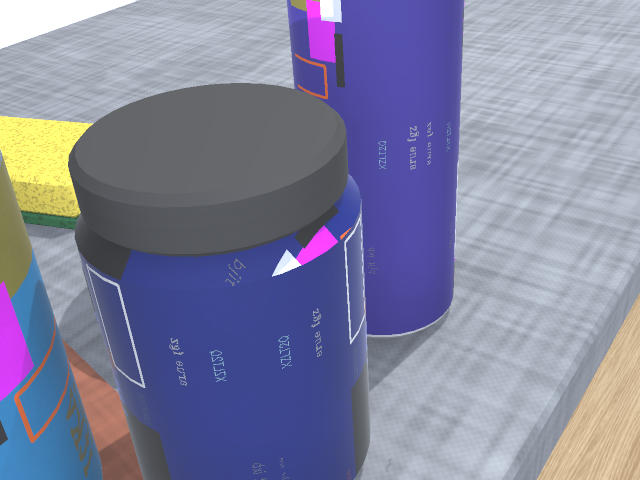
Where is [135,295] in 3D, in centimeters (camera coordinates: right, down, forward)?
(-3.9, 1.2, 15.9)

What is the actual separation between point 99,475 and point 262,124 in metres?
0.112

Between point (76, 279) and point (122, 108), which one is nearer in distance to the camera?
point (122, 108)

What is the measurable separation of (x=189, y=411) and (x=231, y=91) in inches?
3.15

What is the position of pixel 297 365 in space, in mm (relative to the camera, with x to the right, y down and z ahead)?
(-5, 29, 172)

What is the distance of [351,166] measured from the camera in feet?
0.754

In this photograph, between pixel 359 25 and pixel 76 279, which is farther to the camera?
pixel 76 279

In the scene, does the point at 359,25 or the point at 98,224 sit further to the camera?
the point at 359,25

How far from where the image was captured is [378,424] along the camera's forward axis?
0.771 ft

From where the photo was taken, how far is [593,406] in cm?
136.0

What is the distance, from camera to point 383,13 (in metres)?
0.203

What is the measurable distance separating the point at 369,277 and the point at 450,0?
0.299 feet

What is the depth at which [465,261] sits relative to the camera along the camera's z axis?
12.07 inches

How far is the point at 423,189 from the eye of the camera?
0.236 metres

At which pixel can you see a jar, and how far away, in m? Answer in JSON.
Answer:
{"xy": [229, 281], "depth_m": 0.155}

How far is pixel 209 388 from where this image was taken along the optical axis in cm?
16.9

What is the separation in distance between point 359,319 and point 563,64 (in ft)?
1.180

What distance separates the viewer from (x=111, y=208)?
0.153 metres
